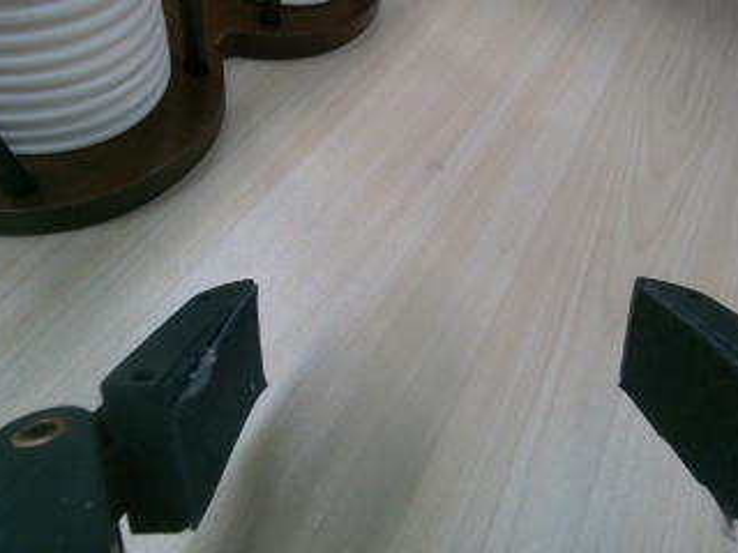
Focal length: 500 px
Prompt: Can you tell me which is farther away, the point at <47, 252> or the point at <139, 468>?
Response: the point at <47, 252>

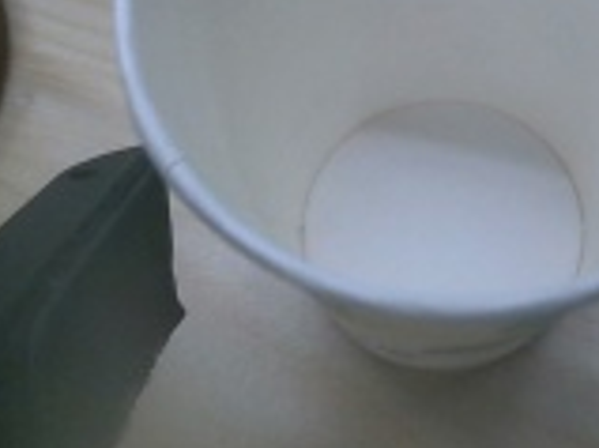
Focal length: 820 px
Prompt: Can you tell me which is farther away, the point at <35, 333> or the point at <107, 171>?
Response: the point at <107, 171>

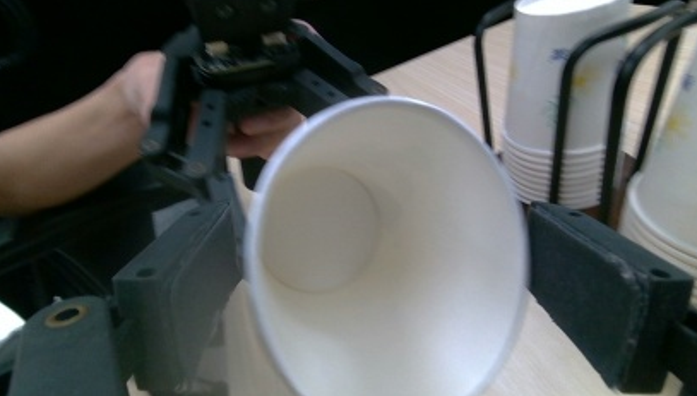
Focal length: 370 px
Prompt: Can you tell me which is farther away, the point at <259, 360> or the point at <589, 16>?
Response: the point at <259, 360>

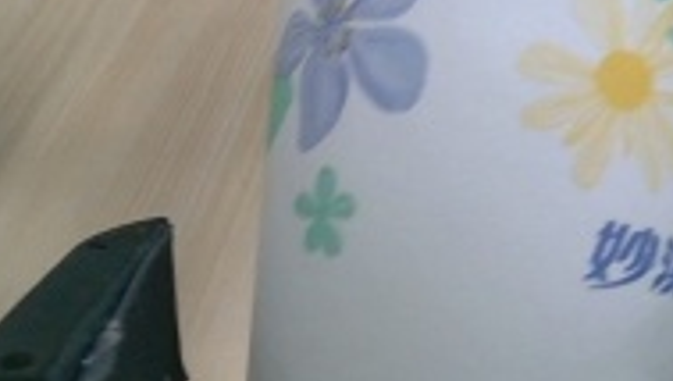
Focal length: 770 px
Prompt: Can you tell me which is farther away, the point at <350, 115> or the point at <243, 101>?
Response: the point at <243, 101>

